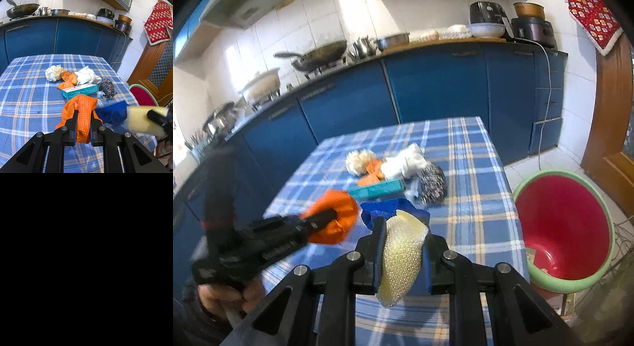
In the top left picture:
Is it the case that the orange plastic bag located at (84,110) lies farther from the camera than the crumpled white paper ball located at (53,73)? no
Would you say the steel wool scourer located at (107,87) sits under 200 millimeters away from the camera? no
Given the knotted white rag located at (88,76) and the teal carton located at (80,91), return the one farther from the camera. knotted white rag
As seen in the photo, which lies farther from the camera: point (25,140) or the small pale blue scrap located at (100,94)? small pale blue scrap located at (100,94)
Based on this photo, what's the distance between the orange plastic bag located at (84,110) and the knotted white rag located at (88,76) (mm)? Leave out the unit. 159
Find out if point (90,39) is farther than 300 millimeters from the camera yes
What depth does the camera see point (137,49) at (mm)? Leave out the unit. 1095
